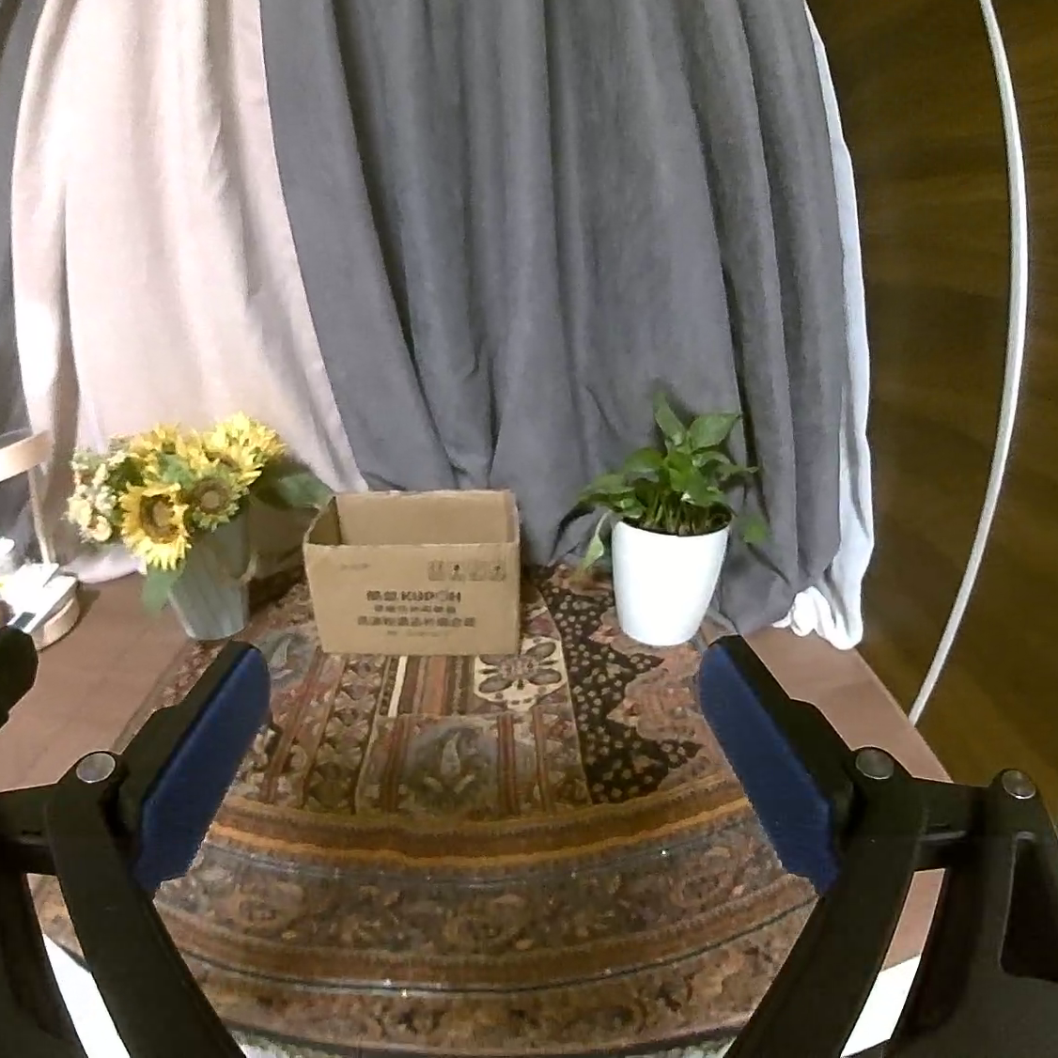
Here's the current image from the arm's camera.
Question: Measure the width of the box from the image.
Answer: 8.9 inches

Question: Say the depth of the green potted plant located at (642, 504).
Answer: 24.5 inches

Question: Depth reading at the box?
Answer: 23.5 inches

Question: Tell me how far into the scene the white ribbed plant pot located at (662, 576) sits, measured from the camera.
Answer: 23.7 inches

